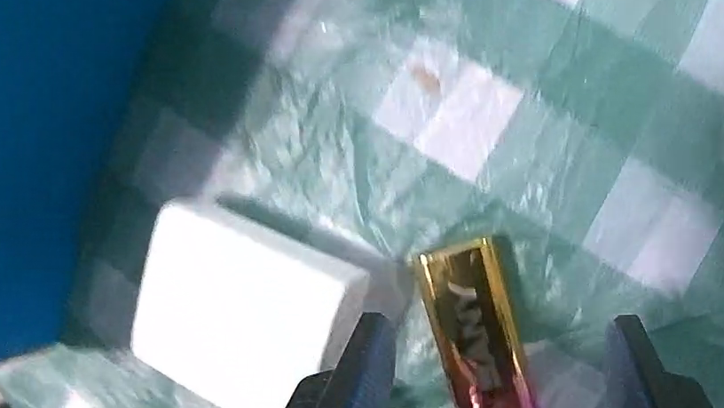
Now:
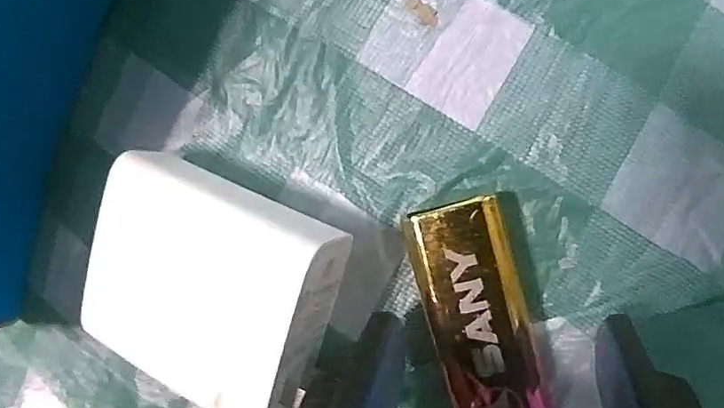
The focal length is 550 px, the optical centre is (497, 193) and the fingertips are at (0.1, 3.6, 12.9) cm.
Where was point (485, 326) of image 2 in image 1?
[484, 348]
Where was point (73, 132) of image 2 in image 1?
[109, 177]
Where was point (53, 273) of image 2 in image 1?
[95, 303]
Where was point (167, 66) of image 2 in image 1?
[199, 120]
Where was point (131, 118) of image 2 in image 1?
[167, 167]
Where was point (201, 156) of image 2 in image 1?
[236, 203]
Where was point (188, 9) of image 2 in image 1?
[217, 69]
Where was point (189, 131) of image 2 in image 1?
[223, 180]
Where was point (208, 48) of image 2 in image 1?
[237, 106]
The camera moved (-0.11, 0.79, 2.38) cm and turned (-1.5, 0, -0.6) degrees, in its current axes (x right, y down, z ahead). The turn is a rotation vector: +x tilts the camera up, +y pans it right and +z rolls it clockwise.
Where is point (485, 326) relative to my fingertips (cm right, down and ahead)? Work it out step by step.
Same point in image 1: (484, 348)
Lens distortion: small
Without the rotation = (484, 348) rotated by (1.5, 0, 0.6) degrees = (483, 332)
Shift in y = 332 - 326 = 6 px, too small to triangulate
Depth by eye ~ 12.1 cm
Right of the camera = (x - centre x) * depth / focal length = (485 - 497) * 12.1 / 550 = -0.3 cm
Down from the camera = (y - centre y) * depth / focal length = (326 - 193) * 12.1 / 550 = 2.9 cm
Offset = (right, down, depth) - fingertips = (-0.3, 2.9, 12.1) - (0.1, 3.6, 12.9) = (-0.4, -0.7, -0.8) cm
Between the fingers? yes
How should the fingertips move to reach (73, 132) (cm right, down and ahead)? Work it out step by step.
Same point in image 1: (109, 177)
Lens distortion: too large to triangulate
Depth by eye ~ 13.7 cm
Right of the camera ~ -13.6 cm
Down from the camera ~ -2.0 cm
Offset = (right, down, depth) - fingertips = (-13.6, -2.0, 13.7) - (0.1, 3.6, 12.9) = (-13.7, -5.6, 0.8) cm
Between the fingers? no
